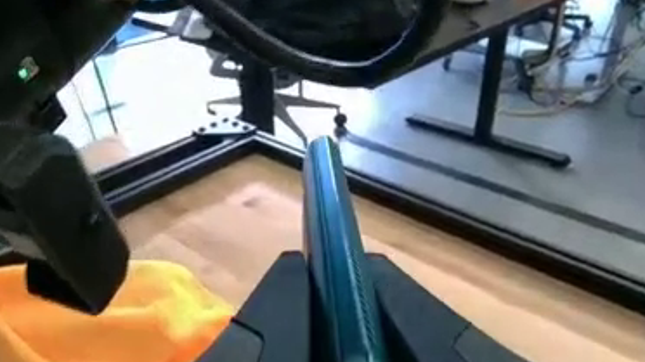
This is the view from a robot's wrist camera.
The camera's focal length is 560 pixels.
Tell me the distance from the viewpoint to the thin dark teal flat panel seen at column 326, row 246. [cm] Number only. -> 10
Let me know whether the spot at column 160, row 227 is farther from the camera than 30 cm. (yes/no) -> yes
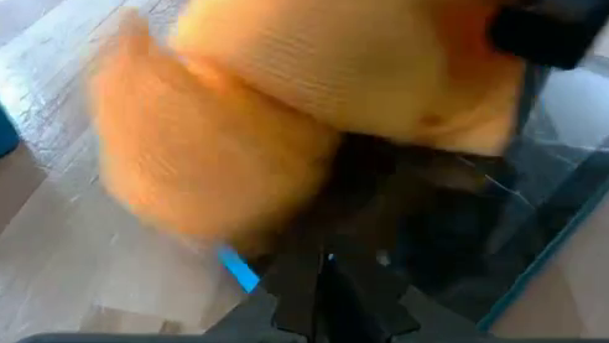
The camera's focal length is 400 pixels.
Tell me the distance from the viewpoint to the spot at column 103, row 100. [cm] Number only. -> 10
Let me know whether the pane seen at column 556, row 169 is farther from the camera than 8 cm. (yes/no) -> yes
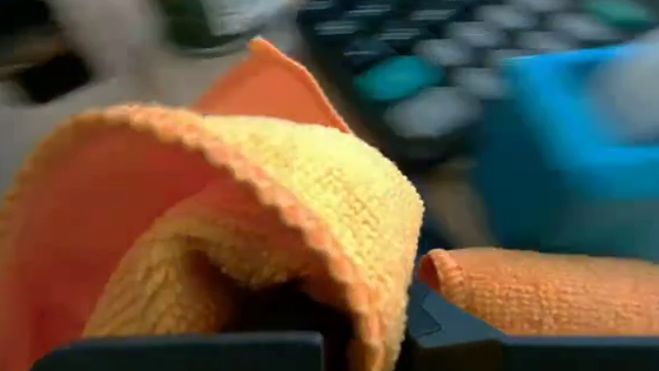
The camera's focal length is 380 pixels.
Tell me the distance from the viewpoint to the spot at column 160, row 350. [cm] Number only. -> 3
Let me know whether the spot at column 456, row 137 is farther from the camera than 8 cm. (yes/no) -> yes
